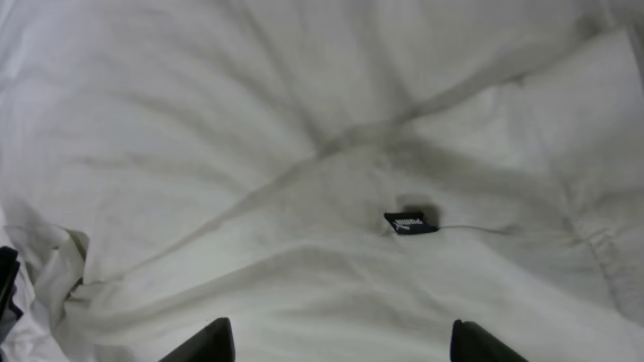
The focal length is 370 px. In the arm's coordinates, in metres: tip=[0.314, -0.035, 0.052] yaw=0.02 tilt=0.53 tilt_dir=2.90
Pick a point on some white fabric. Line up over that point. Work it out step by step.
White fabric: at (220, 129)
Where the gripper would land: (429, 249)
Gap right in the picture ≈ -0.116 m
Gap up in the picture ≈ 0.041 m
Picture right, in the arm's axes = (cos(yaw), sin(yaw)) = (cos(0.02), sin(0.02)) = (1.000, 0.020)
Picture up, in the arm's axes = (-sin(yaw), cos(yaw)) = (-0.020, 1.000)
Move = gap right * picture right + gap up * picture up = -0.116 * (1.000, 0.020) + 0.041 * (-0.020, 1.000) = (-0.117, 0.039) m
Target = tip + move = (0.314, -0.035) + (-0.117, 0.039) = (0.197, 0.004) m
Distance to move = sqrt((-0.117)^2 + 0.039^2) = 0.123 m
Already lined up (within 0.02 m)? 0.123 >= 0.02, so no
